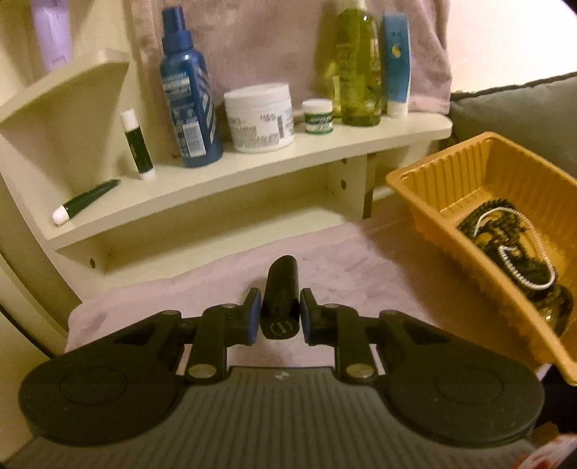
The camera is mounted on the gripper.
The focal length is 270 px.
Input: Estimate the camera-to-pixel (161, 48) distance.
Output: Roughly 7.5 inches.
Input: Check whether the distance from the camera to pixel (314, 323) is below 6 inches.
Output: Yes.
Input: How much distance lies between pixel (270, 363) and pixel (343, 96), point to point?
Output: Roughly 10.4 inches.
